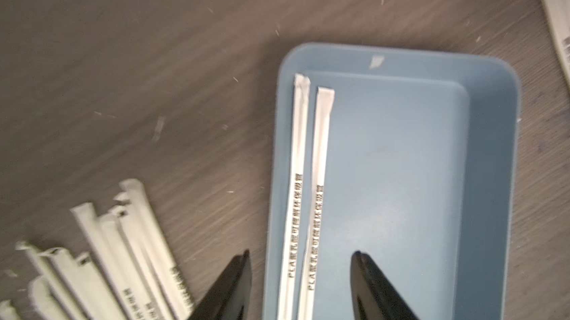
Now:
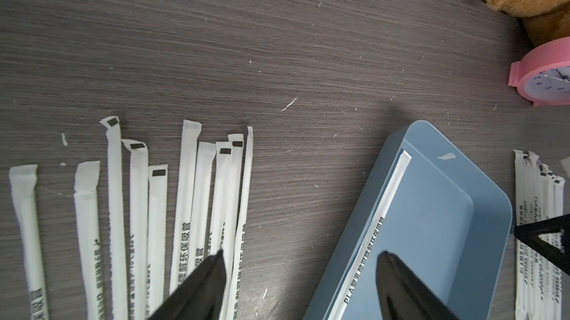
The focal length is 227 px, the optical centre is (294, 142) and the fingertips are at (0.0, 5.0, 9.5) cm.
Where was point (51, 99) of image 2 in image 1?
out of view
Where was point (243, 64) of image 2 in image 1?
[94, 121]
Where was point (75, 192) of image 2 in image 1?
[38, 306]
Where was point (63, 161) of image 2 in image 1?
[21, 288]
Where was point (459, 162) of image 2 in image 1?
[399, 59]
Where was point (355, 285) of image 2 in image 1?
[316, 269]
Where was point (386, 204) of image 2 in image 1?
[319, 167]
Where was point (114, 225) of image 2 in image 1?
[76, 315]
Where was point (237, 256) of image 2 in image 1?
[178, 296]
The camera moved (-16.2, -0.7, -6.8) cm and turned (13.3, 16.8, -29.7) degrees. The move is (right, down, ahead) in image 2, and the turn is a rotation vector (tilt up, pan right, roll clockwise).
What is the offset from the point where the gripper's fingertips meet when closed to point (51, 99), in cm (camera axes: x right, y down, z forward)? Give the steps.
In image 1: out of view, so can't triangulate
Depth ≈ 17.3 cm
Right of the camera ≈ -18.7 cm
Down from the camera ≈ -3.1 cm
From the fingertips = (right, down, depth) − fingertips = (-18.7, -3.1, 17.3) − (0.0, 5.0, 9.5) = (-18.7, -8.1, 7.8) cm
If I closed now, would that point be between the fingertips? no
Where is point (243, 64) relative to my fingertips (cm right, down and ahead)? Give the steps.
In image 1: (94, 121)
Lens distortion: small
Without the rotation = (94, 121) rotated by (-13.3, -16.8, 29.7) degrees = (-7, 27)
Parallax in x = -7 − 243 = -250 px
Pixels from centre = -7 − 294 = -301 px
Depth = (focal length × move right − pixels from centre × move ahead) / parallax = (227 × (-16.2) − (-301) × (-6.8)) / (-250) = (-3677.4 − 2046.8) / (-250) = -5724.2 / (-250) = 22.9 cm
Right of the camera ≈ -5.2 cm
Down from the camera ≈ -7.4 cm
From the fingertips = (right, down, depth) − fingertips = (-5.2, -7.4, 22.9) − (0.0, 5.0, 9.5) = (-5.2, -12.4, 13.4) cm
If I closed now, would that point be between the fingertips? no
